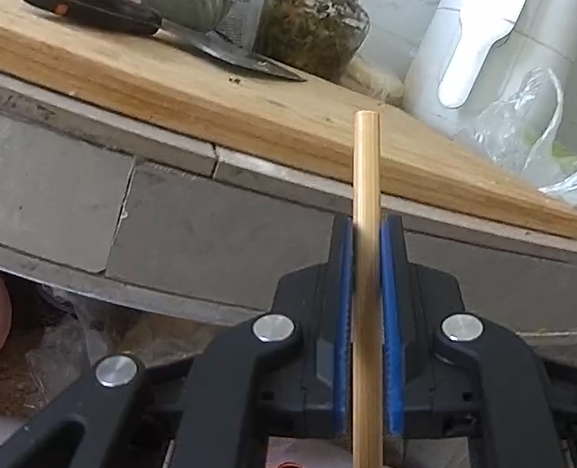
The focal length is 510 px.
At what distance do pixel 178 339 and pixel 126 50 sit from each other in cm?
30.6

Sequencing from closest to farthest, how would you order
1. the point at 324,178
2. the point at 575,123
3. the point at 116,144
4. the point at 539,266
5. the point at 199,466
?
the point at 199,466 → the point at 116,144 → the point at 324,178 → the point at 539,266 → the point at 575,123

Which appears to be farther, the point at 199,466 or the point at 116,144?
the point at 116,144

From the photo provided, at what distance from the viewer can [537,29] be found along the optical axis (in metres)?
0.541

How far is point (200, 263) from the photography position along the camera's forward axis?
22.2cm

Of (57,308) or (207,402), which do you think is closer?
(207,402)

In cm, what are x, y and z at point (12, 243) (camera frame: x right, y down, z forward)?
(-11.9, 1.1, 19.6)

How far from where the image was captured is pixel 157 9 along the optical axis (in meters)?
0.453

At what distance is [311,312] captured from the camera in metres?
0.094

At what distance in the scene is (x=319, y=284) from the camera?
0.330 ft

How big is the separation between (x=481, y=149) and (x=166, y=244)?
0.347 m

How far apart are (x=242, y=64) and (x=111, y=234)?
175 mm

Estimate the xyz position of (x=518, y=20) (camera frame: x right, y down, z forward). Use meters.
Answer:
(0.272, -0.247, 0.514)

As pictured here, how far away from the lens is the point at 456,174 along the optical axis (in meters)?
0.280

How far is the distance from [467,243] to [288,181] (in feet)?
0.361

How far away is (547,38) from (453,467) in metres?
0.538

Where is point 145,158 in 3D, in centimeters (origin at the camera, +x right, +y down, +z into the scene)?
(-5.7, -2.8, 19.6)

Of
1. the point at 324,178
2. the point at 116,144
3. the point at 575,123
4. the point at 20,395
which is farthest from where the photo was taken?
the point at 575,123

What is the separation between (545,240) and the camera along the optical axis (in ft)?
0.966

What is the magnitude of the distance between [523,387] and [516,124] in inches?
16.94

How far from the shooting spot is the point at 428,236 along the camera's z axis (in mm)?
252

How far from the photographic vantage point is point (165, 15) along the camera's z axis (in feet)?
1.499

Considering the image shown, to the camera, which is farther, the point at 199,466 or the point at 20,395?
the point at 20,395
